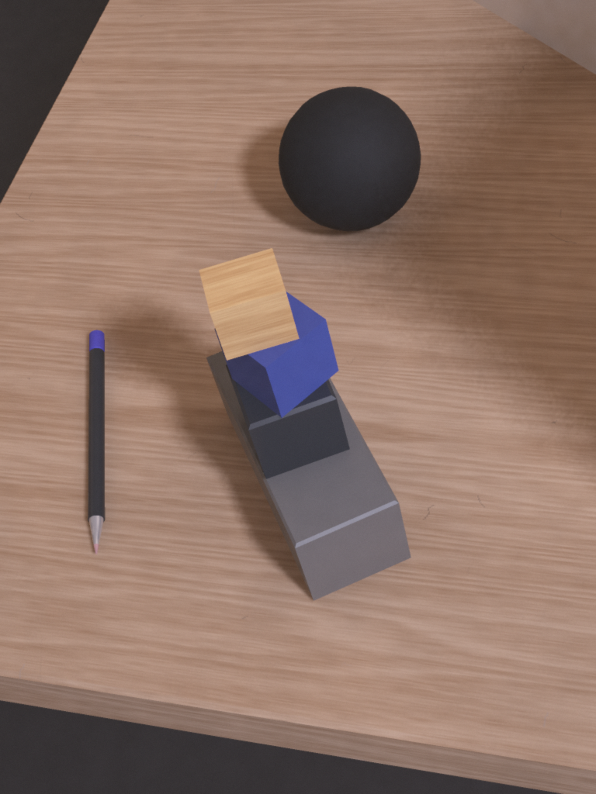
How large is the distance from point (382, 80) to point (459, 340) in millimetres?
192

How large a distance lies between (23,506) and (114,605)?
7.0 cm

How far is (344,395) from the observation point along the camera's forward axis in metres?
0.55

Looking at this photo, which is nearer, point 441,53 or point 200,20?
point 441,53

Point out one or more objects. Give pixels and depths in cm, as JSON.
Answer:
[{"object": "pen", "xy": [96, 436], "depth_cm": 54.8}, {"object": "ball", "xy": [349, 158], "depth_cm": 55.7}]

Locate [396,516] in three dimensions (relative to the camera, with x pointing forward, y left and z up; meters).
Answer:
(0.464, -0.037, -0.044)

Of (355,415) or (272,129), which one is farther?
(272,129)

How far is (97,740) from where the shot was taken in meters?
1.45

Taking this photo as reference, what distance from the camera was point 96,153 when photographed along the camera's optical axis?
682mm

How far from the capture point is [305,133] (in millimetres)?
565

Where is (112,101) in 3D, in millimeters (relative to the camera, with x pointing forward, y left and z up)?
(709, 105, 167)

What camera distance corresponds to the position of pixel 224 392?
0.51 metres

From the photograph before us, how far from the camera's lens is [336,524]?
45.6 centimetres

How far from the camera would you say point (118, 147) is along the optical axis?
68.2 centimetres

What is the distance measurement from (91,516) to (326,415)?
0.12 m

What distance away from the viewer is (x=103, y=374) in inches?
22.60

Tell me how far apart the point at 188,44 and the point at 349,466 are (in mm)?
356

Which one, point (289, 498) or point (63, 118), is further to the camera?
point (63, 118)
